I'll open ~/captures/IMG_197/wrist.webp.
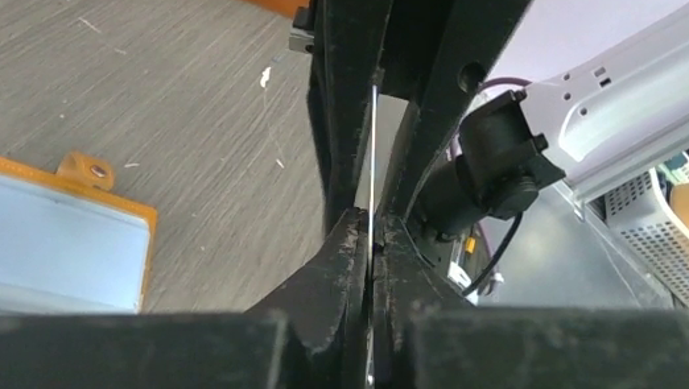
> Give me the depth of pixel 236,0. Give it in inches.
Approximately 21 inches
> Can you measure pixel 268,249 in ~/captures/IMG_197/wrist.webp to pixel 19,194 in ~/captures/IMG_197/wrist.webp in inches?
Approximately 6 inches
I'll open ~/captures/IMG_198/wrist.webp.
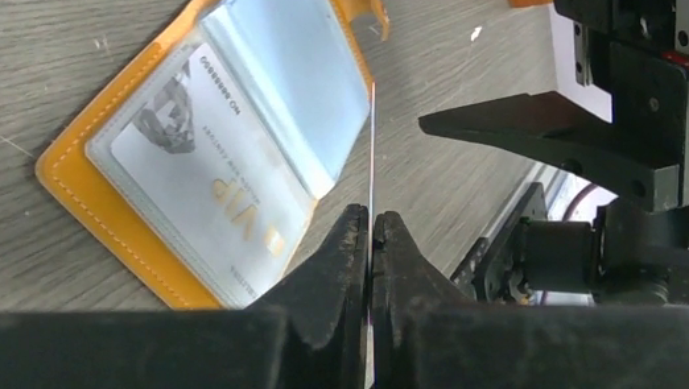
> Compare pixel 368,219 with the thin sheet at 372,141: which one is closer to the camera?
Pixel 368,219
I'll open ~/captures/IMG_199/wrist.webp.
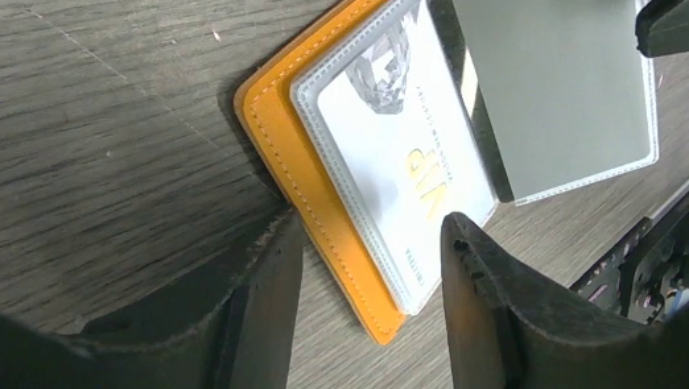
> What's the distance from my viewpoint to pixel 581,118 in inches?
Approximately 7 inches
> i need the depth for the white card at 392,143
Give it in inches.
Approximately 6 inches
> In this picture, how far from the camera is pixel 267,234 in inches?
Approximately 5 inches
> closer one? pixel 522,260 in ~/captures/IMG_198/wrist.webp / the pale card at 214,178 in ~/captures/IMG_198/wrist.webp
The pale card at 214,178 in ~/captures/IMG_198/wrist.webp
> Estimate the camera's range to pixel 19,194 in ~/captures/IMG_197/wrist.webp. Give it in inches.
Approximately 12 inches
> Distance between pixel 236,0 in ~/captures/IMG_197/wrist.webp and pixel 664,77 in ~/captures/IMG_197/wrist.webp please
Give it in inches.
Approximately 15 inches
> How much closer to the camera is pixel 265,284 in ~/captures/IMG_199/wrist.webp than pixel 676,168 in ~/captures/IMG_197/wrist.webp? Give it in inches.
32 inches
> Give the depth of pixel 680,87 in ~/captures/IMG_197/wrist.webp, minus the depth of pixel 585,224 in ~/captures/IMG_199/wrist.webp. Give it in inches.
4 inches
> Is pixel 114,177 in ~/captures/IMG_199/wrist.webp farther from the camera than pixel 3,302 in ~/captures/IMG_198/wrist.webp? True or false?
False
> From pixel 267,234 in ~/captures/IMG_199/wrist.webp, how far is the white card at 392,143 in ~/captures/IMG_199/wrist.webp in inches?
Approximately 2 inches
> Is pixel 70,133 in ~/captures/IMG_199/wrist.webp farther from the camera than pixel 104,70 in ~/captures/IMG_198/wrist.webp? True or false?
False
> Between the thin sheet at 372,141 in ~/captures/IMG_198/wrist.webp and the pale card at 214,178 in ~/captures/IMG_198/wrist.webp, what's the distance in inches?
Approximately 5 inches
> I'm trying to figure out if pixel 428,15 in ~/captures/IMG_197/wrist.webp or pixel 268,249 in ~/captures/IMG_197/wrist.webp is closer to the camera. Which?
Pixel 428,15 in ~/captures/IMG_197/wrist.webp
